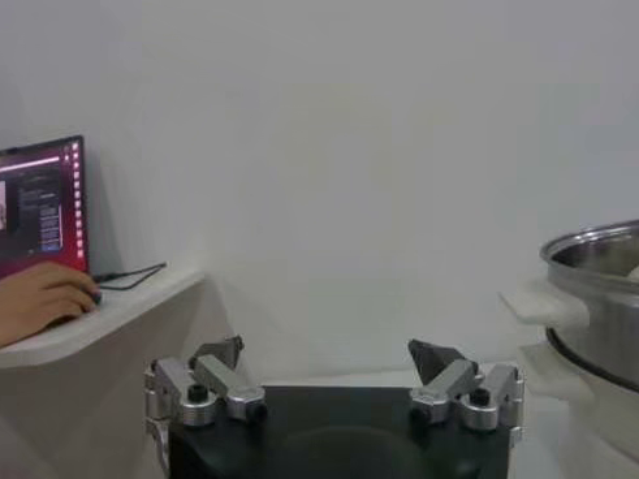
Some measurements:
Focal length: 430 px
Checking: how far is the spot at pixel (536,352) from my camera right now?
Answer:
37.1 centimeters.
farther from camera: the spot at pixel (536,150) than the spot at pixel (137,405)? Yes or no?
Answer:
No.
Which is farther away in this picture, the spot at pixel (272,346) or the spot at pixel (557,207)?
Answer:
The spot at pixel (272,346).
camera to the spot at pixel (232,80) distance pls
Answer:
68.2 centimeters.
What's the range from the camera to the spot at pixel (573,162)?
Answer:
61.2 centimeters.
